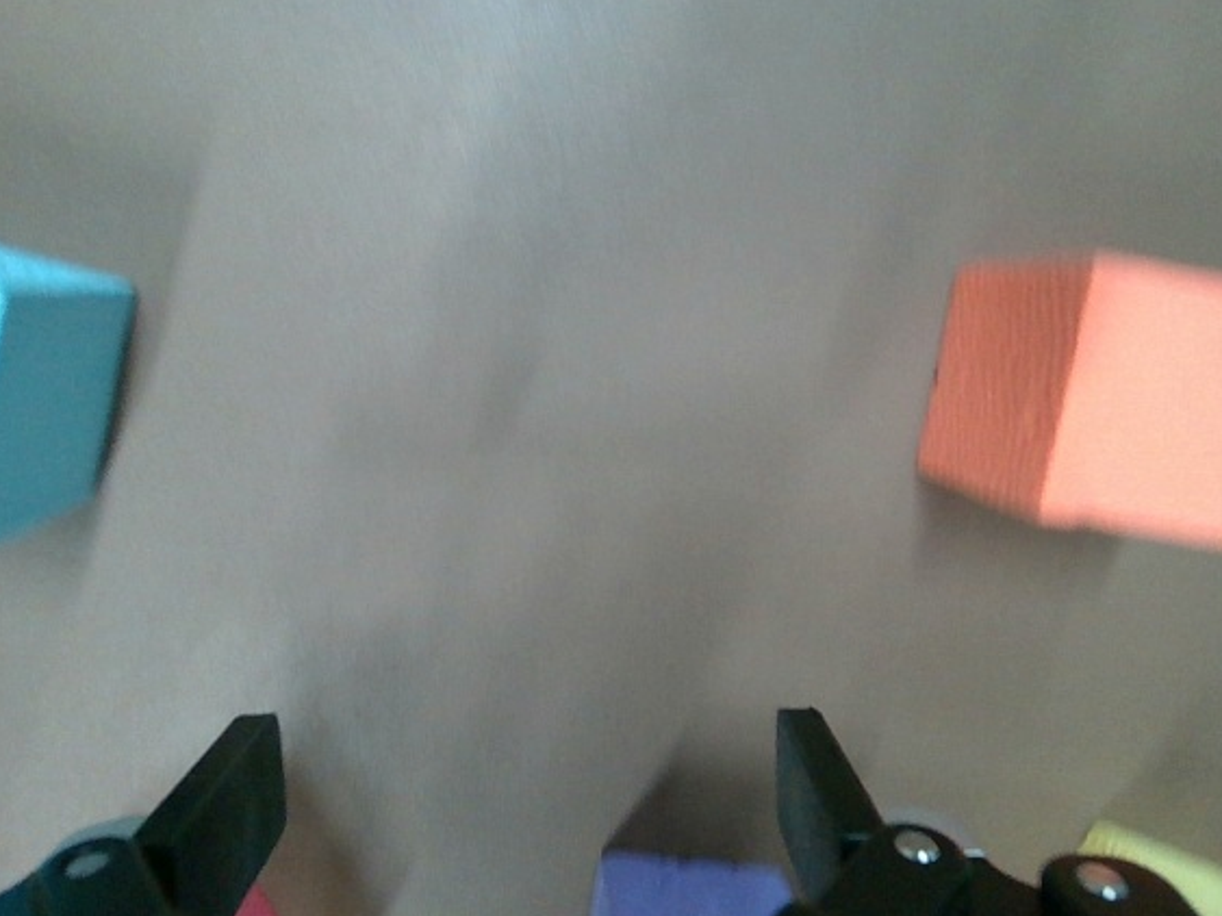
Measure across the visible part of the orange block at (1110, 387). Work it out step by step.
Real span ≈ 6.2 cm
Endpoints: (1093, 529), (1127, 257)
Span in pixels = √((1127 - 1093)² + (529 - 257)²) = 274 px
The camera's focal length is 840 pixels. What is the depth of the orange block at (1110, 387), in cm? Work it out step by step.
Distance = focal length · real span / span in pixels = 840 · 6.2 / 274 = 19.0 cm
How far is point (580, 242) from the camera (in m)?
0.232
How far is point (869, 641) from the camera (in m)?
0.254
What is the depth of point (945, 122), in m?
0.235
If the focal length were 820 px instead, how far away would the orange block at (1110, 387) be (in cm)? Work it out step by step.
Distance = focal length · real span / span in pixels = 820 · 6.2 / 274 = 18.6 cm
